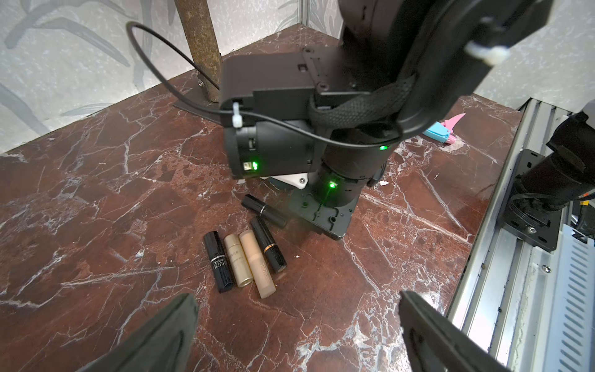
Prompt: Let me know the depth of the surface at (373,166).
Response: 15 centimeters.

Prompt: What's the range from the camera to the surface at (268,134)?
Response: 12 centimeters.

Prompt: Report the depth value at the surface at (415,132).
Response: 11 centimeters.

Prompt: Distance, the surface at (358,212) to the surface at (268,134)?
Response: 25 centimeters.

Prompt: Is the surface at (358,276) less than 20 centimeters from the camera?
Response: Nope.

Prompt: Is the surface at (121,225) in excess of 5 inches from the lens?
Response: Yep.

